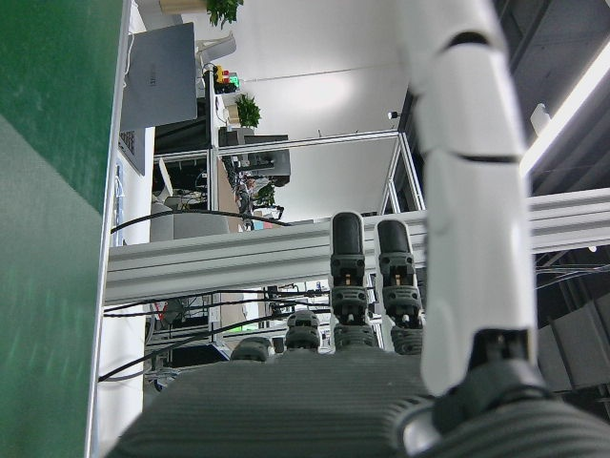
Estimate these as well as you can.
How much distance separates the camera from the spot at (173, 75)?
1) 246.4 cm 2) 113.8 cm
2)
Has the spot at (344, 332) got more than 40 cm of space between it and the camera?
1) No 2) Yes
1)
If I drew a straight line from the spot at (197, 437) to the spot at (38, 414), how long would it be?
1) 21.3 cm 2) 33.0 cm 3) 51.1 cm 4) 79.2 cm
1)
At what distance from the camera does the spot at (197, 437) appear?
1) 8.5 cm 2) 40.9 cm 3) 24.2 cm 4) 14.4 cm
1)
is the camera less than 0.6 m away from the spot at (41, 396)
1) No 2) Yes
2)
